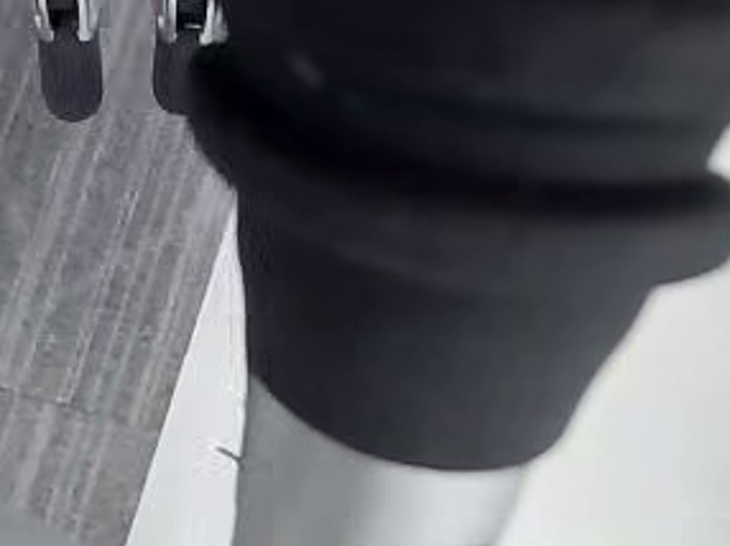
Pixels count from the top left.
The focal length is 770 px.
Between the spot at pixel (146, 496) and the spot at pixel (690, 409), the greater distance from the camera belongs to the spot at pixel (146, 496).
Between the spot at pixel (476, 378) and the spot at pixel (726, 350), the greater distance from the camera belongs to the spot at pixel (726, 350).
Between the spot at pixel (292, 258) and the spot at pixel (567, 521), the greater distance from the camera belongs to the spot at pixel (567, 521).
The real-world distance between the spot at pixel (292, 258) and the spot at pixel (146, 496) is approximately 601 mm.
